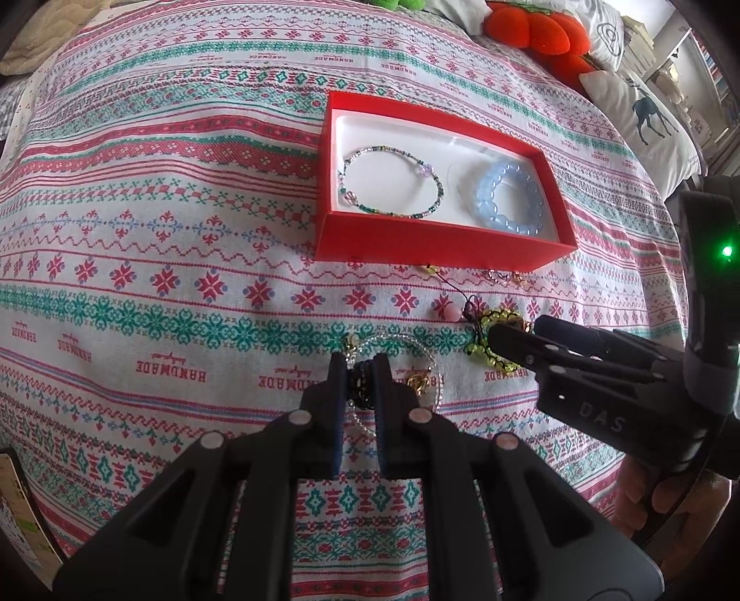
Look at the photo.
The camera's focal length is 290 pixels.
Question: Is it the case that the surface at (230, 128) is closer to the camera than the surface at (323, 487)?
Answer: No

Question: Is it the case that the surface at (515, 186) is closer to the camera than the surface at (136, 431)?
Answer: No

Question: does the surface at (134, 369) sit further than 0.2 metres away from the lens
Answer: No

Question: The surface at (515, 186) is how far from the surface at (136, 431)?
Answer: My estimate is 0.296 metres.

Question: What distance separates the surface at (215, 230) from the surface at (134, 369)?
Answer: Somewhere around 0.092 metres.

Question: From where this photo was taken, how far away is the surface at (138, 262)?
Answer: 0.128 metres from the camera.

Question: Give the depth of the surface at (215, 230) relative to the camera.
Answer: Looks like 0.147 metres.

